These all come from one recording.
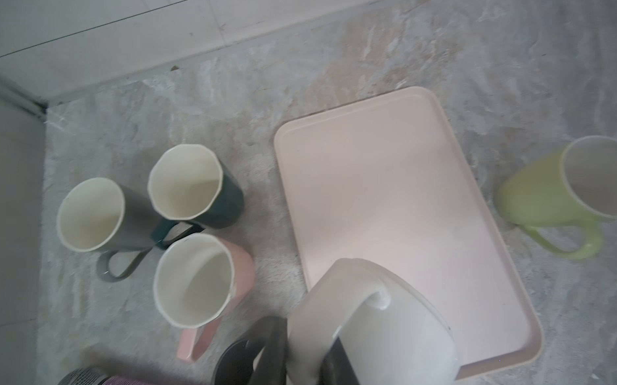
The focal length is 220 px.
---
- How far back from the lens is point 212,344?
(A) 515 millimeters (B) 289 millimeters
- B
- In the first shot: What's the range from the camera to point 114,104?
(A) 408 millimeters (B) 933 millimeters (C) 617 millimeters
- A
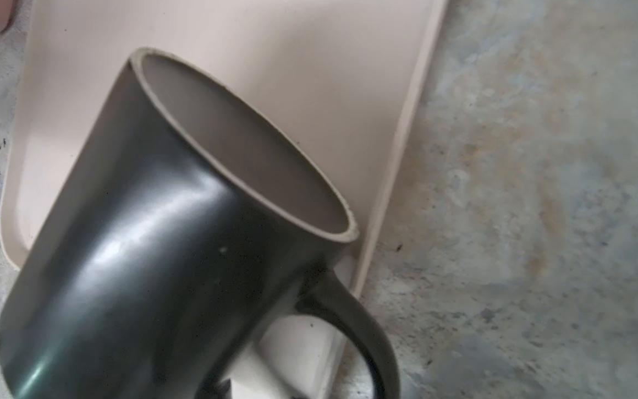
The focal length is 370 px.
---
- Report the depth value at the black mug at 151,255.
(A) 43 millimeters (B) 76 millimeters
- B
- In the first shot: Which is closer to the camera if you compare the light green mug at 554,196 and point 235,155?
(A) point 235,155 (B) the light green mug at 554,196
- B
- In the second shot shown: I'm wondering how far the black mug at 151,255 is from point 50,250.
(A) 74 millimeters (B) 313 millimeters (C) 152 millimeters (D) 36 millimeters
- D
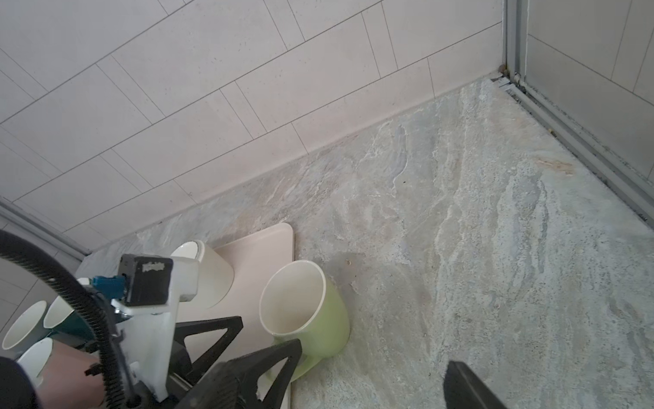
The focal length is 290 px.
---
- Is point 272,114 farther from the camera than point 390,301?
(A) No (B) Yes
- B
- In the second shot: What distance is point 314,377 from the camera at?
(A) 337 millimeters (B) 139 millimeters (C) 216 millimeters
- B
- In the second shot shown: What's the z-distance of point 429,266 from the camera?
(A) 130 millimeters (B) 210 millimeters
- A
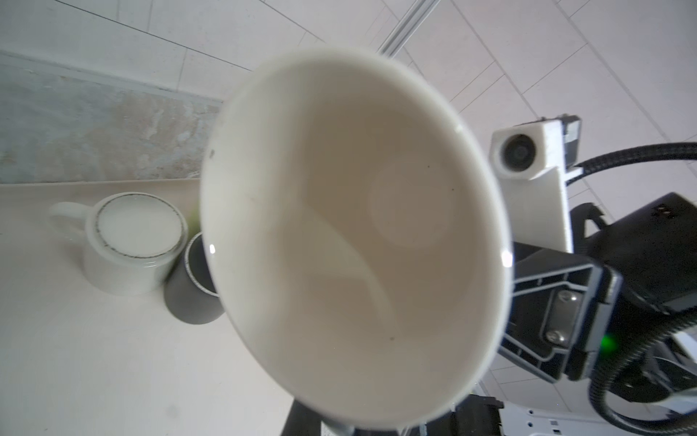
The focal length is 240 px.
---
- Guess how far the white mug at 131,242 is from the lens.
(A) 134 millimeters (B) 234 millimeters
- B
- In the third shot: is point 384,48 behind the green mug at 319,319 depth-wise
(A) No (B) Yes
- B
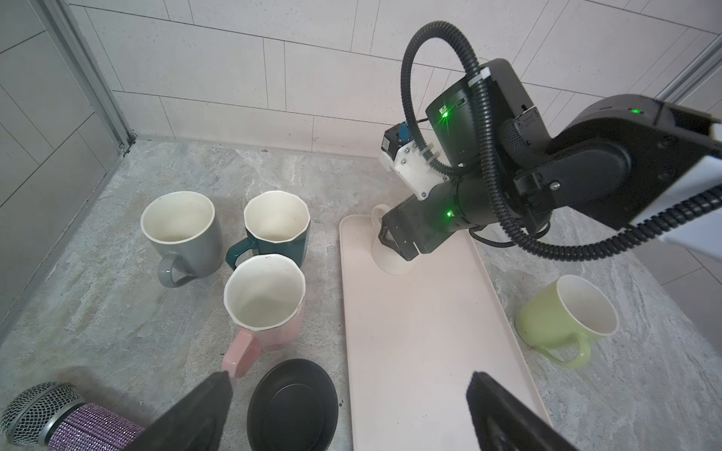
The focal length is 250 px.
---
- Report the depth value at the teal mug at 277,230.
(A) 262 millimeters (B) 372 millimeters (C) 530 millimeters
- B
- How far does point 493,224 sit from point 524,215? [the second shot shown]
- 8 millimeters
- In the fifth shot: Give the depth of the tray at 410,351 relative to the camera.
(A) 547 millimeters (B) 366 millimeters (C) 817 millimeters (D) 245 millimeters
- B
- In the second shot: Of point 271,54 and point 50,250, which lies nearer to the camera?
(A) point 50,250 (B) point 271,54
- A
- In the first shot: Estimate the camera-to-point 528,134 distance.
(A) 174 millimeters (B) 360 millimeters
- B
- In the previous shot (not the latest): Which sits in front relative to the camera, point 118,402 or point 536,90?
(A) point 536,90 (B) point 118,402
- B
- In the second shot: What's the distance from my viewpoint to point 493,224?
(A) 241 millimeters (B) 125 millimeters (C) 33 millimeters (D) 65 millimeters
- B
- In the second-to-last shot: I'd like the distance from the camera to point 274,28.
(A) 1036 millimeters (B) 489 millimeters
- B
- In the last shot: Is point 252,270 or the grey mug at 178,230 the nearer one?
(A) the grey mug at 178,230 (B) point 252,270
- B
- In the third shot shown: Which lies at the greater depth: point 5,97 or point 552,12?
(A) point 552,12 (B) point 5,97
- B
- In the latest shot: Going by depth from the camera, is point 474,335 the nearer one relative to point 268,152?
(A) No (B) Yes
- B
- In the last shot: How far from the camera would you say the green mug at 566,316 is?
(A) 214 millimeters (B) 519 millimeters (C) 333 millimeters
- C
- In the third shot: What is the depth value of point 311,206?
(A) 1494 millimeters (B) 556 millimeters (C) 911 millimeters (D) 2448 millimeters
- B
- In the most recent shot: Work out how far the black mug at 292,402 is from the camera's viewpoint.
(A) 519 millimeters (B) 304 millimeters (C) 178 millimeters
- B
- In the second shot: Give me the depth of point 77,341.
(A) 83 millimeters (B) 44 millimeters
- A
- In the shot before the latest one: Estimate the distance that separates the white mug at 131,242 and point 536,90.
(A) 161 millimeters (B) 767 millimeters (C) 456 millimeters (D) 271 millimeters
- B
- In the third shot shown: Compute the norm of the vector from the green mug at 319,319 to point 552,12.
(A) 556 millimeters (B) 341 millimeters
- A
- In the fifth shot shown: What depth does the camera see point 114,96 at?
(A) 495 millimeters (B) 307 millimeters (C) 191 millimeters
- A
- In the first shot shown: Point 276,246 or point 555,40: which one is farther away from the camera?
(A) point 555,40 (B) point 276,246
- A
